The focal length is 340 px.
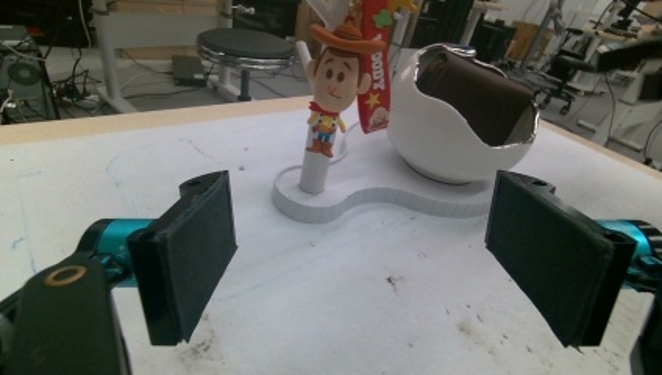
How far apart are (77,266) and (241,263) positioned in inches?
5.78

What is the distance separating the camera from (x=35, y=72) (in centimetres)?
117.4

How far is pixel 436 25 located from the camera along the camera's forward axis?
222.2 centimetres

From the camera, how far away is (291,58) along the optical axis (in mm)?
1122

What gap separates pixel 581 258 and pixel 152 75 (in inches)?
88.74

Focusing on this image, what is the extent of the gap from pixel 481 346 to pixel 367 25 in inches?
7.60

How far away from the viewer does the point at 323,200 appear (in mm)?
256

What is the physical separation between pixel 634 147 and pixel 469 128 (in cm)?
312.8

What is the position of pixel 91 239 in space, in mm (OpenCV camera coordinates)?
(-56, 12, 79)

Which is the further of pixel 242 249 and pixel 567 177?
pixel 567 177

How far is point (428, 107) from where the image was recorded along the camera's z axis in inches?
10.25

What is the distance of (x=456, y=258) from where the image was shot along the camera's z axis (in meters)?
0.25

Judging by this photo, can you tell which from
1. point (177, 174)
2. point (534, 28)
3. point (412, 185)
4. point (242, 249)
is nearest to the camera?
point (242, 249)

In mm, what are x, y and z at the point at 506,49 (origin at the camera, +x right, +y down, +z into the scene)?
(1844, -1456, 3539)

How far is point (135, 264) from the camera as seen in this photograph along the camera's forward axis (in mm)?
69

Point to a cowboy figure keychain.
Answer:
[338,86]

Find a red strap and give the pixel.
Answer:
[377,69]

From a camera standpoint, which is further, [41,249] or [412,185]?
[412,185]

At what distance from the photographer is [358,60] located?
18.0cm
